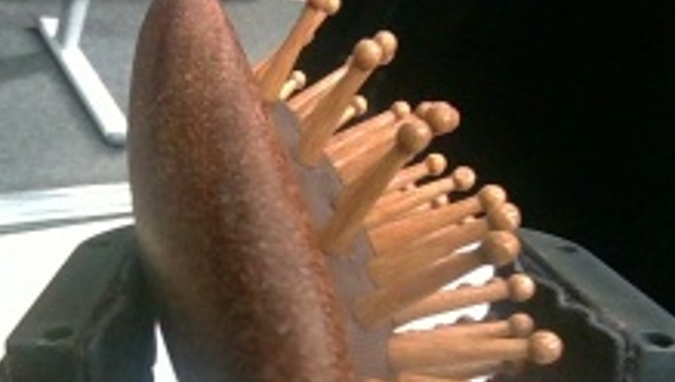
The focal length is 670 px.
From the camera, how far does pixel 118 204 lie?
1337mm

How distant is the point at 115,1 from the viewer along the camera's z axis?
2019 mm

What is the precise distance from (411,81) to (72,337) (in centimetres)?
143.5

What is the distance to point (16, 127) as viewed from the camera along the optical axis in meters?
1.378

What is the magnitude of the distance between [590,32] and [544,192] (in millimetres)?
283

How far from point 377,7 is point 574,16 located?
357 mm

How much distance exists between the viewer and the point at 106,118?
1.463 metres

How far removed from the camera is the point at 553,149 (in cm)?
126.8

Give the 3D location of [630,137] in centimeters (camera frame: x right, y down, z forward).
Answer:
(47.8, -8.5, 117.5)

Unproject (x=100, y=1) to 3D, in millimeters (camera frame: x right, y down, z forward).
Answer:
(-706, -561, 1975)

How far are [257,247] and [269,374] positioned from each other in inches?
0.48

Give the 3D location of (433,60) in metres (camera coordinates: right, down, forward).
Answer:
(0.192, -0.268, 1.454)

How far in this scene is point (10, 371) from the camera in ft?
0.224

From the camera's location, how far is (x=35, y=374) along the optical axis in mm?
68

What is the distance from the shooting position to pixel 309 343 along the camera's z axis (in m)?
0.062

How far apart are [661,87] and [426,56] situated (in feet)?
1.513

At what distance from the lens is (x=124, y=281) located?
85mm
